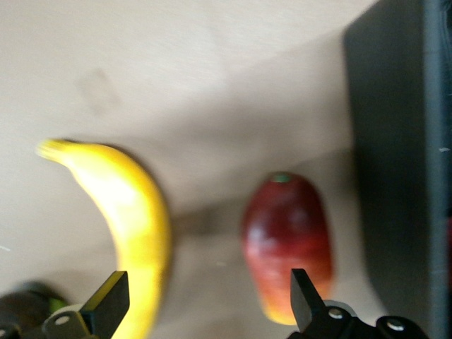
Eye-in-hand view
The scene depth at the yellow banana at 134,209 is 194 mm.
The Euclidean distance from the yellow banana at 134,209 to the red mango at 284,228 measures 105 mm.
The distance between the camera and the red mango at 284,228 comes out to 174 mm.
